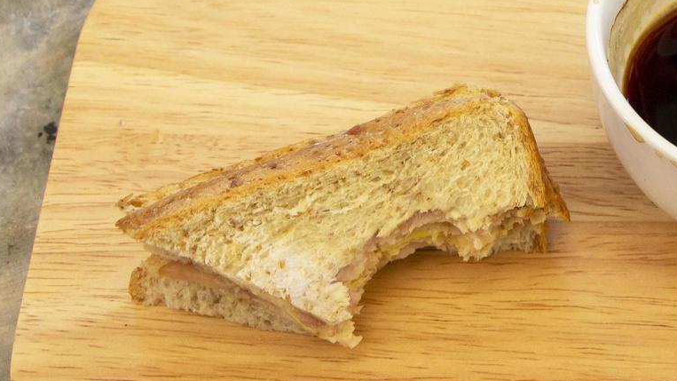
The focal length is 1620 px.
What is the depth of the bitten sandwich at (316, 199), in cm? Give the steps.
Endpoints: (134, 301), (543, 161)
Physical size ≈ 11.0 cm
Apparent size = √((543 - 134)² + (301 - 161)²) = 432 px
Distance from the camera = focal length × physical size / apparent size = 1620 × 11.0 / 432 = 41.2 cm
